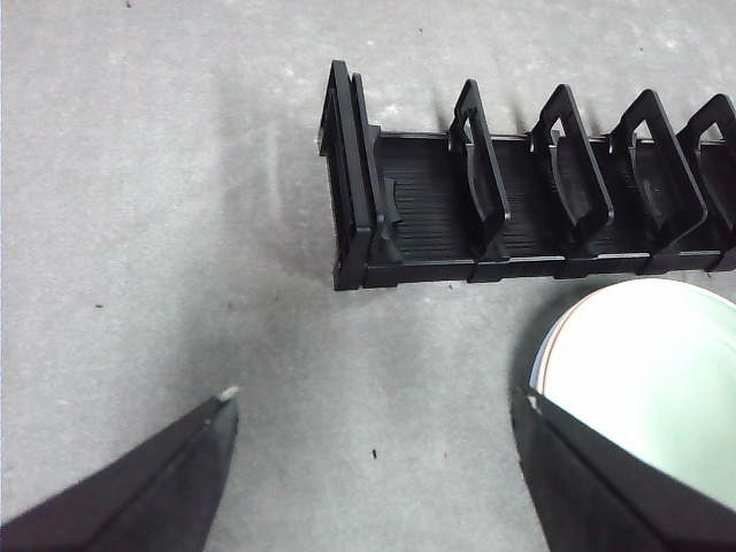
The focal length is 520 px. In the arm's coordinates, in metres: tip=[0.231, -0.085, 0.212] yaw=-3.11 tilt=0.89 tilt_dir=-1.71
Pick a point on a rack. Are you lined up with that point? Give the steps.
Rack: pixel (426, 207)
Where the gripper would land if it went straight down: (310, 498)
Error right in the image ≈ 0.071 m
Error up in the image ≈ 0.192 m
Image right, in the arm's axes = (cos(yaw), sin(yaw)) = (cos(-3.11), sin(-3.11)) = (-1.000, -0.032)
Image up, in the arm's axes = (-sin(yaw), cos(yaw)) = (0.032, -1.000)
Move = error right × image right + error up × image up = 0.071 × (-1.000, -0.032) + 0.192 × (0.032, -1.000) = (-0.065, -0.194) m
Target = tip + move = (0.231, -0.085) + (-0.065, -0.194) = (0.166, -0.279) m
Distance to move = √((-0.065)² + (-0.194)²) = 0.205 m
Lined up (within 0.02 m)? 0.205 ≥ 0.02, so no
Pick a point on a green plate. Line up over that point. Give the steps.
Green plate: pixel (644, 380)
Where the gripper would land if it went straight down: (310, 498)
Error right in the image ≈ 0.222 m
Error up in the image ≈ 0.077 m
Image right, in the arm's axes = (cos(yaw), sin(yaw)) = (cos(-3.11), sin(-3.11)) = (-1.000, -0.032)
Image up, in the arm's axes = (-sin(yaw), cos(yaw)) = (0.032, -1.000)
Move = error right × image right + error up × image up = 0.222 × (-1.000, -0.032) + 0.077 × (0.032, -1.000) = (-0.220, -0.084) m
Target = tip + move = (0.231, -0.085) + (-0.220, -0.084) = (0.011, -0.169) m
Distance to move = √((-0.220)² + (-0.084)²) = 0.235 m
Already lined up (within 0.02 m)? 0.235 ≥ 0.02, so no
